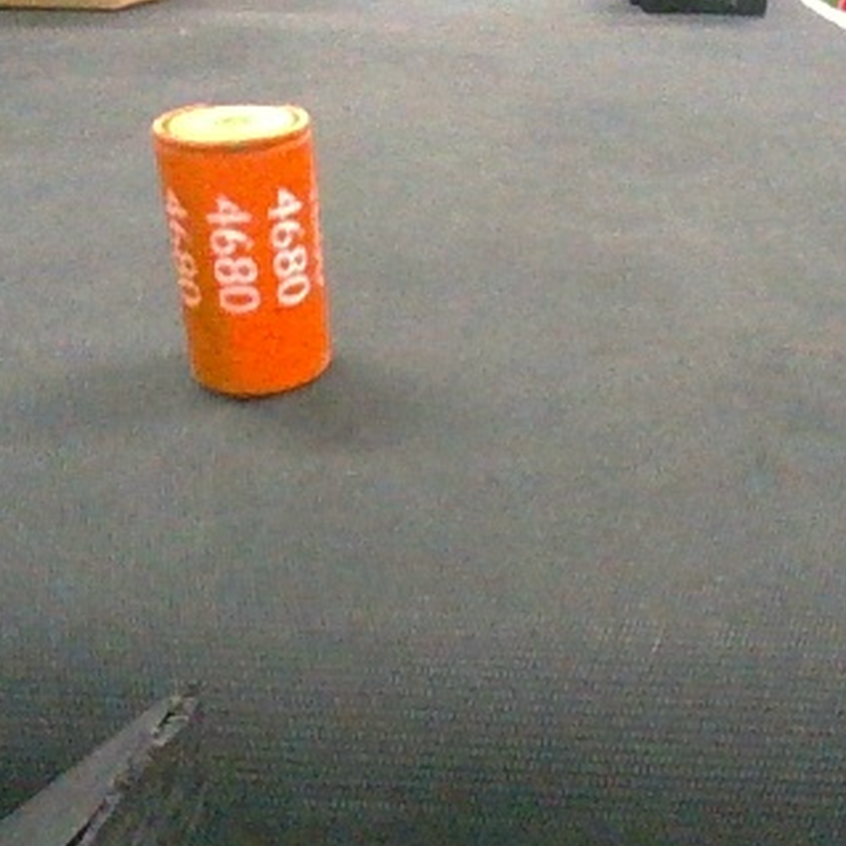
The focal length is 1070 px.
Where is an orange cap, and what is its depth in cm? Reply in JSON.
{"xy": [245, 245], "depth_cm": 31.2}
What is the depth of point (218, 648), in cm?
24.7
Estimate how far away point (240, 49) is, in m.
0.908
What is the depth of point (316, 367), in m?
0.350
